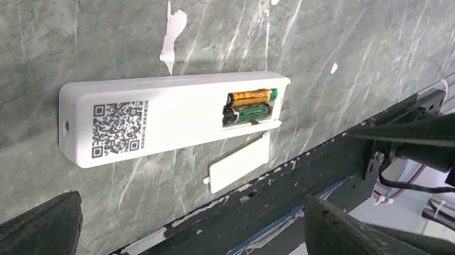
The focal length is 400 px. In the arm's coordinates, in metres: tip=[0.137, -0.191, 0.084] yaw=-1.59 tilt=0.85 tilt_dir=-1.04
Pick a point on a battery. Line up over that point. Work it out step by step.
Battery: pixel (241, 114)
Going straight down, the gripper lands at: (111, 152)
Error right in the image ≈ 0.089 m
Error up in the image ≈ -0.004 m
Image right, in the arm's axes = (cos(yaw), sin(yaw)) = (cos(-1.59), sin(-1.59)) = (-0.019, -1.000)
Image up, in the arm's axes = (-sin(yaw), cos(yaw)) = (1.000, -0.019)
Move = error right × image right + error up × image up = 0.089 × (-0.019, -1.000) + (-0.004) × (1.000, -0.019) = (-0.006, -0.089) m
Goal = tip + move = (0.137, -0.191) + (-0.006, -0.089) = (0.131, -0.280) m
Length of the move = √((-0.006)² + (-0.089)²) = 0.089 m
Already lined up (within 0.02 m)? 0.089 ≥ 0.02, so no
